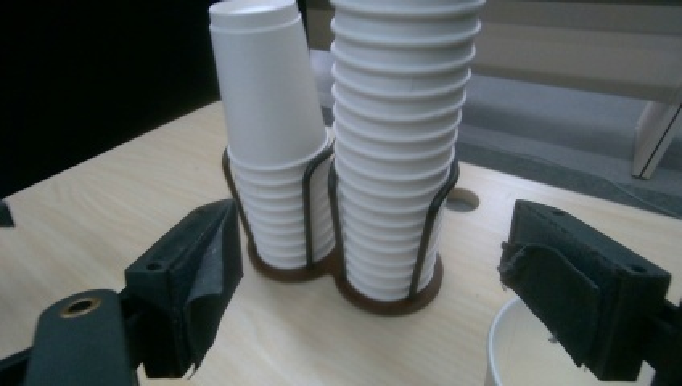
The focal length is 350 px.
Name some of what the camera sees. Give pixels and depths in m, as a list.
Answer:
- single white cup (515, 351): 0.201 m

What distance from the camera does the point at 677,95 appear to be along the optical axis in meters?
1.23

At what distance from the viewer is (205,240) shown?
0.250ft

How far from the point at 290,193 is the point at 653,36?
1.52m

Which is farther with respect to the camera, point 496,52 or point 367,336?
point 496,52

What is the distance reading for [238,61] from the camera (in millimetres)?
232

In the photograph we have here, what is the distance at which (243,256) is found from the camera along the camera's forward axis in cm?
37.8

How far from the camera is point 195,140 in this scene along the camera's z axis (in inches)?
23.66

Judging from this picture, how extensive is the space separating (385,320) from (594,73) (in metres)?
1.51

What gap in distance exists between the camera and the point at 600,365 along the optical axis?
0.227 feet

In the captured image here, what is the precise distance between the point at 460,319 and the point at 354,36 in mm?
246

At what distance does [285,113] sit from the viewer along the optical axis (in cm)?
25.4

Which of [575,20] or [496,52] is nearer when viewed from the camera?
[575,20]

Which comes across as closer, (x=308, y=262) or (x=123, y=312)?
(x=123, y=312)

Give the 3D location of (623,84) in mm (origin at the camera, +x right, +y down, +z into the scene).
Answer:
(1066, -411, 1299)

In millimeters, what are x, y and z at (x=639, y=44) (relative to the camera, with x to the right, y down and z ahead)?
(1049, -524, 1213)

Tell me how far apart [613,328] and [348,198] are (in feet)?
0.65

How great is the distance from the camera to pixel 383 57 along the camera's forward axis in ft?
0.62
